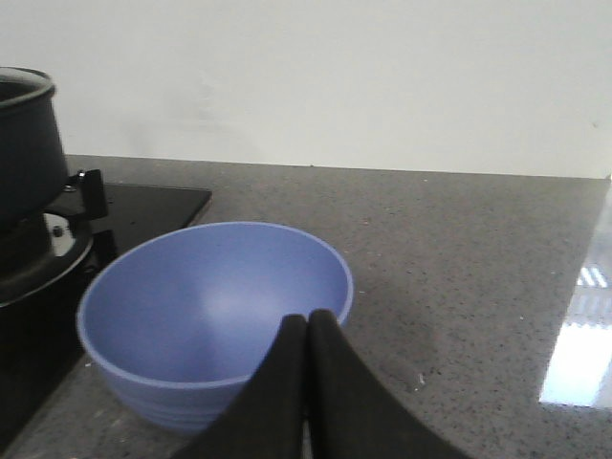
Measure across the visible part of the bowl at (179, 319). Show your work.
True size: about 14.8 cm
Edges: (107, 383), (306, 233)
Size in pixels = sqrt((306 - 107)^2 + (383 - 233)^2) = 249 px
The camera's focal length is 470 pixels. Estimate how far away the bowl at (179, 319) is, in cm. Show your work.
Depth = focal length * true size / size in pixels = 470 * 14.8 / 249 = 27.9 cm
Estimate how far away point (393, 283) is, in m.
0.39
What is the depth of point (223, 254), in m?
0.33
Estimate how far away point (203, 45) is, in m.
0.57
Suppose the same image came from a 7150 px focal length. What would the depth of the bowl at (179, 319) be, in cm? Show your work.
Depth = focal length * true size / size in pixels = 7150 * 14.8 / 249 = 425.0 cm
